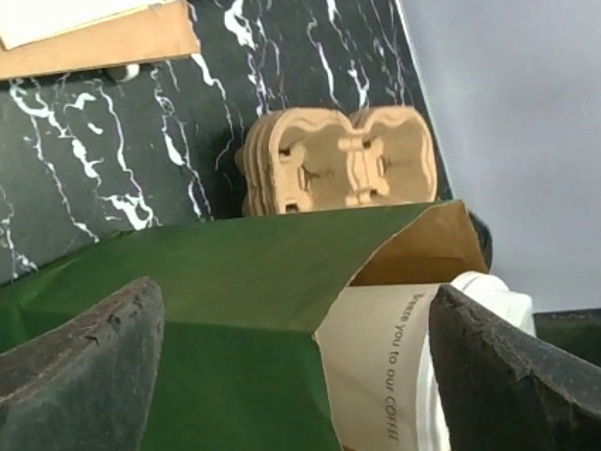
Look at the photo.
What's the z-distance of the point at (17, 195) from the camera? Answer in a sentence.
The point at (17, 195) appears at a camera distance of 38.6 cm.

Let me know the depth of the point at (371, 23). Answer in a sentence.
The point at (371, 23) appears at a camera distance of 64.2 cm.

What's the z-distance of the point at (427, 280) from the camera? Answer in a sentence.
The point at (427, 280) is at a depth of 28.4 cm.

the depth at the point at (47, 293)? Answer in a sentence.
Along the camera's viewing axis, the point at (47, 293) is 33.7 cm out.

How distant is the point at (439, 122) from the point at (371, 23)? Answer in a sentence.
Between the point at (371, 23) and the point at (439, 122), the distance is 17.8 cm.

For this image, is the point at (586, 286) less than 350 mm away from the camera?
no

